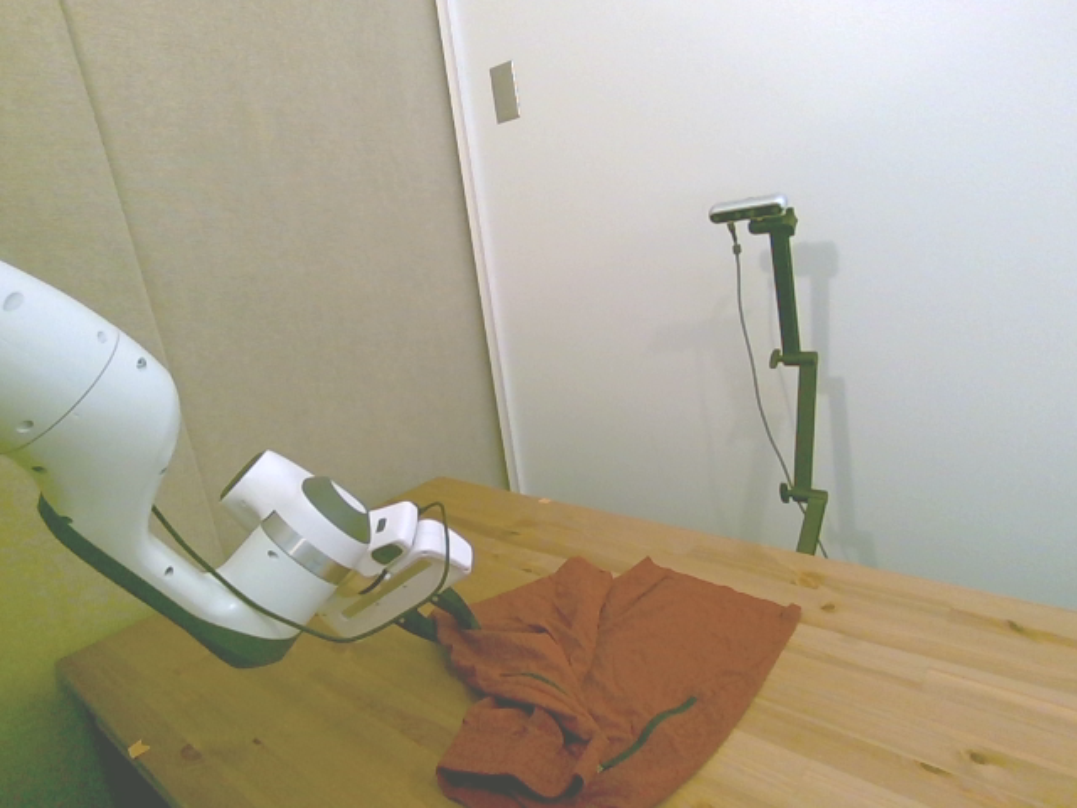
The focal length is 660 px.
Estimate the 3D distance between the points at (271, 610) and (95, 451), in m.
0.214
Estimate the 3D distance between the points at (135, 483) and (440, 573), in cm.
35.1
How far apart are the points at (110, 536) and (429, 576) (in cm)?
34.0
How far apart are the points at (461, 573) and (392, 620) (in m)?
0.123
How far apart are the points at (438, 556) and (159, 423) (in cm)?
33.6
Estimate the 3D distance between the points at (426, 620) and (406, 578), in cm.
9.5
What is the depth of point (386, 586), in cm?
76.2
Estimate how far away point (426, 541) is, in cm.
72.4
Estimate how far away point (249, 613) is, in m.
0.582
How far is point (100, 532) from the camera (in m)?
0.484
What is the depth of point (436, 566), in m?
0.743
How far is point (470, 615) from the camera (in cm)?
81.4
